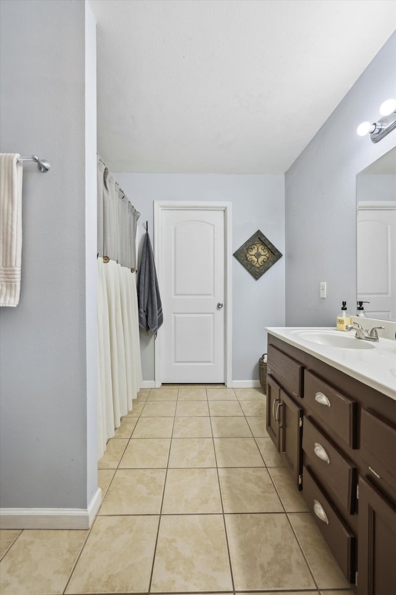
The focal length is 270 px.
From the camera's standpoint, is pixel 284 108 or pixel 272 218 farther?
pixel 272 218

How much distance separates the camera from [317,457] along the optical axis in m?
1.10

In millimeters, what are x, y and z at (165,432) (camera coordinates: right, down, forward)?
(-245, 1013, 2061)

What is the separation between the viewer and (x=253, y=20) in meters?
1.32

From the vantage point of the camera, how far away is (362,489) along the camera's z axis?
0.78 meters

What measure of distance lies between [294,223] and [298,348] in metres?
1.77

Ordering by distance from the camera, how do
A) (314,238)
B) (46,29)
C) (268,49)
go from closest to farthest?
(46,29) → (268,49) → (314,238)

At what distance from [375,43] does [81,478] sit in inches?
102

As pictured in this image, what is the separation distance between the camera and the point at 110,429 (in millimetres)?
1852

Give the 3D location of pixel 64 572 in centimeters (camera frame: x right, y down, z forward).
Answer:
(-50, 103, 102)

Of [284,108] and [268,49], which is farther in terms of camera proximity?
[284,108]

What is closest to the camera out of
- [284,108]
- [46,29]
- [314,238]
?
[46,29]

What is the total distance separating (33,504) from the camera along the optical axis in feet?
4.00

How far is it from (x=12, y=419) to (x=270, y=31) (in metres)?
2.22

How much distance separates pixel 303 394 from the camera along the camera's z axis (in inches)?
49.4

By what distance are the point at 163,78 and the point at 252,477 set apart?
2.41m

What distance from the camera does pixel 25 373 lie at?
4.01 feet

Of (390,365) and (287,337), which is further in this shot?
(287,337)

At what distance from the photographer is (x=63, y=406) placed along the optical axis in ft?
4.04

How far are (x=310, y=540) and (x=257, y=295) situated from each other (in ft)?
6.99

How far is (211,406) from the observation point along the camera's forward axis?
2.52m

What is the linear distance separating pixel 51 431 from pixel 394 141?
2167 mm

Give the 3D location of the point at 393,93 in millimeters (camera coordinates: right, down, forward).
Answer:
(992, -1033, 1391)
